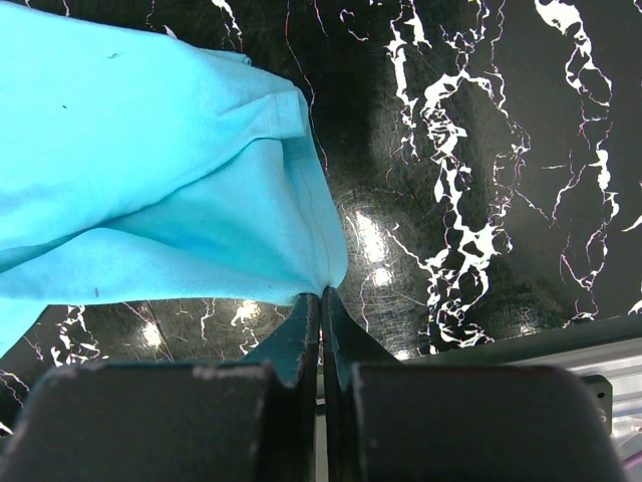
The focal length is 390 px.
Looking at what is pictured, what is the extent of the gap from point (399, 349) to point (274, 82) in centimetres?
23.2

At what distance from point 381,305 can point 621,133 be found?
20.7 cm

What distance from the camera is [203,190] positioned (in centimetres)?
26.3

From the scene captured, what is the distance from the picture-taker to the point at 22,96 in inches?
10.23

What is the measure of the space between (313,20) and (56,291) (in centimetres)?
25.9

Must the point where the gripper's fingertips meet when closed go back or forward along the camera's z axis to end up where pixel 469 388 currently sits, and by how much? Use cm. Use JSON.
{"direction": "back", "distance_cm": 11.6}

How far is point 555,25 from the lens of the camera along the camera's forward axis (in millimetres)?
241

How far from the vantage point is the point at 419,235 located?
29.5cm

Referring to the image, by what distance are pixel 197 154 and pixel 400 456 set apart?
0.259 metres

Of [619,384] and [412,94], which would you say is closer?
[412,94]

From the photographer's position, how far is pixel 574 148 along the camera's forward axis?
0.269 metres

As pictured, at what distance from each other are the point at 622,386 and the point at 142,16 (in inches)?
18.63

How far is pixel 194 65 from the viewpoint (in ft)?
0.775

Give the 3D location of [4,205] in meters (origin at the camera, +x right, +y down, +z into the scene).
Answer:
(-0.236, -0.029, 0.285)

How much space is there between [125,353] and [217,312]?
9.7 centimetres

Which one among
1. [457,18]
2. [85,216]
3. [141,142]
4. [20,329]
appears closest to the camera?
[457,18]

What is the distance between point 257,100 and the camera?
9.55 inches

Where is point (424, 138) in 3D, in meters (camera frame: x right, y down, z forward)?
(0.068, -0.073, 0.269)

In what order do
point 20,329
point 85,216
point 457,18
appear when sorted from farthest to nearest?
point 20,329 → point 85,216 → point 457,18

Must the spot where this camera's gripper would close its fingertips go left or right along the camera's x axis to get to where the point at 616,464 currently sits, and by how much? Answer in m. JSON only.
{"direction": "right", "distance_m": 0.024}

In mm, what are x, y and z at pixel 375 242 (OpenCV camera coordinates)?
(38, -2, 298)

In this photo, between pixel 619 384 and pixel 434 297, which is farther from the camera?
pixel 619 384

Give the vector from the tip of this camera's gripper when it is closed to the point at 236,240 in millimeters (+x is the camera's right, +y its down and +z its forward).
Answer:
(-52, -22, 89)

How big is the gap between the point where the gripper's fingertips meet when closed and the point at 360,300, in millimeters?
173

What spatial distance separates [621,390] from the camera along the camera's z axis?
1.129 ft

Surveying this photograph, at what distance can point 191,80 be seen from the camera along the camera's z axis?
240mm

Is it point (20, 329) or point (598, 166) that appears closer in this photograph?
point (598, 166)
